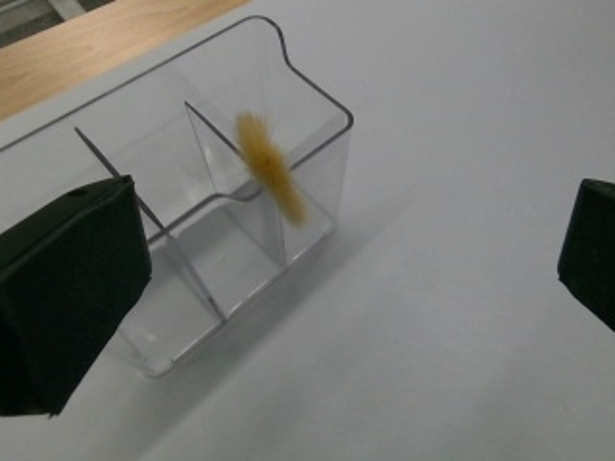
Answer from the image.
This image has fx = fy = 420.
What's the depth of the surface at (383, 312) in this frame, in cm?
21.6 centimeters.

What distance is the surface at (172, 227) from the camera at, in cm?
12.6 centimeters.

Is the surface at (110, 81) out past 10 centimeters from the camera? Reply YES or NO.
YES.

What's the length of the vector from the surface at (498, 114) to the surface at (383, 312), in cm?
16.7 centimeters.

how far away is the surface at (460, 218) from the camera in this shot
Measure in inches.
9.5 inches.

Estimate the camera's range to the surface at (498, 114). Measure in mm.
281 millimeters.

